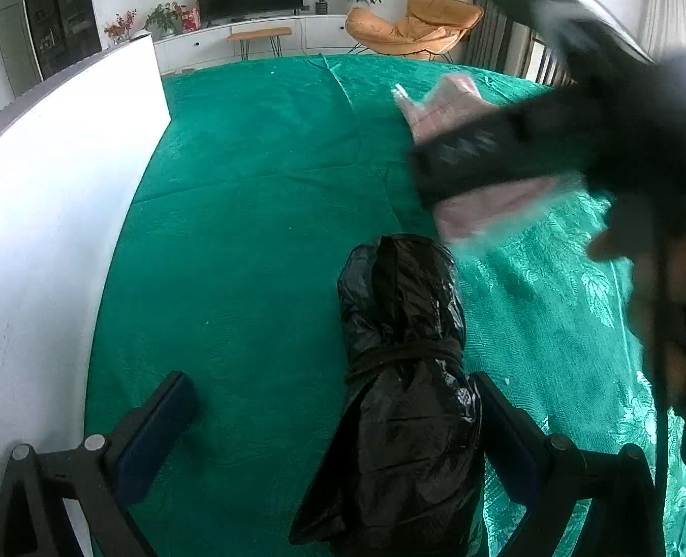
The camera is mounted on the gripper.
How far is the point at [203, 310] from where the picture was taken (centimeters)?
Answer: About 12.9 centimeters.
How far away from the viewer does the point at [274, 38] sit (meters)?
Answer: It's about 1.852 meters away.
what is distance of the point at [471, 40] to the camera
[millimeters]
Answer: Maybe 1811 millimeters.
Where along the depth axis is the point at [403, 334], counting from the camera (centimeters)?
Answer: About 9.1 centimeters.
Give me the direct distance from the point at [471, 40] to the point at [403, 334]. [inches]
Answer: It's about 109.4 inches.
